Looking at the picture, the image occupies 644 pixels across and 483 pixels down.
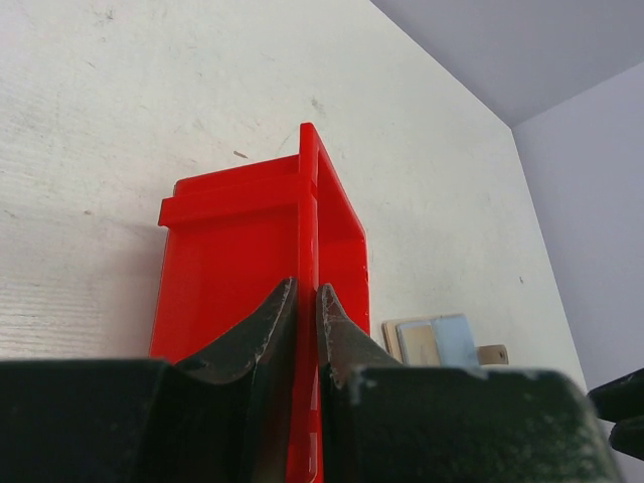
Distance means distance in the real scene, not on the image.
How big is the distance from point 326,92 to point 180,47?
16.4 cm

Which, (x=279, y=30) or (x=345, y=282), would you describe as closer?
(x=345, y=282)

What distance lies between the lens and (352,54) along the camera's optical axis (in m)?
0.483

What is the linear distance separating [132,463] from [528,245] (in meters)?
0.793

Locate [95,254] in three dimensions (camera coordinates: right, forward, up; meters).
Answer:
(-0.121, 0.212, -0.004)

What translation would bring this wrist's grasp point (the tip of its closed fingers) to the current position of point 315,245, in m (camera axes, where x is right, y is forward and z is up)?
(0.003, 0.002, 0.017)

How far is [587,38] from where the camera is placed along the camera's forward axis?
2.248 ft

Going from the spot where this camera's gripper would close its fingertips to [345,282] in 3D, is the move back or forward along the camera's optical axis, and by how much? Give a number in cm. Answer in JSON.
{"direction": "forward", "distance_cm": 11.2}

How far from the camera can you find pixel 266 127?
1.105ft

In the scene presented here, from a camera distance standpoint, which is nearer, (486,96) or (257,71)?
(257,71)

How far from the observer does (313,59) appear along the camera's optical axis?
0.419 m

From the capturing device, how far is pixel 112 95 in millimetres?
248

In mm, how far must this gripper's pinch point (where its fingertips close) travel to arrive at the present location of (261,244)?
31

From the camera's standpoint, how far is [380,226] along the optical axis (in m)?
0.407

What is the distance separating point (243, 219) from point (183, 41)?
210 millimetres

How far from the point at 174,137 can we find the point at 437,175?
376 mm

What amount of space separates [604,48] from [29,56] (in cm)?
87.5

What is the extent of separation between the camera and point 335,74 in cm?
44.0

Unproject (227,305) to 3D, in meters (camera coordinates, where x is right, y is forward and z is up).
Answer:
(-0.038, 0.162, -0.024)

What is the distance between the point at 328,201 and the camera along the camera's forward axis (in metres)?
0.215

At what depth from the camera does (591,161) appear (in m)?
0.786

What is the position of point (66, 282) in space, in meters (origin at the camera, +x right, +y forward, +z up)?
(-0.128, 0.199, -0.018)

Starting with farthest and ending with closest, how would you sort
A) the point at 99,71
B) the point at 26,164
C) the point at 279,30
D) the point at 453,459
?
the point at 279,30 → the point at 99,71 → the point at 26,164 → the point at 453,459

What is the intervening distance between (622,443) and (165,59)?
0.359m

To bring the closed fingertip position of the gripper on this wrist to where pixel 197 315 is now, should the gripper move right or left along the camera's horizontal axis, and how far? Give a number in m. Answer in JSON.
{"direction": "left", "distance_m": 0.046}

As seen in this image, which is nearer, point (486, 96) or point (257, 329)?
point (257, 329)

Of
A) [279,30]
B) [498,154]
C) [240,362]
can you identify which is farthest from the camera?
[498,154]
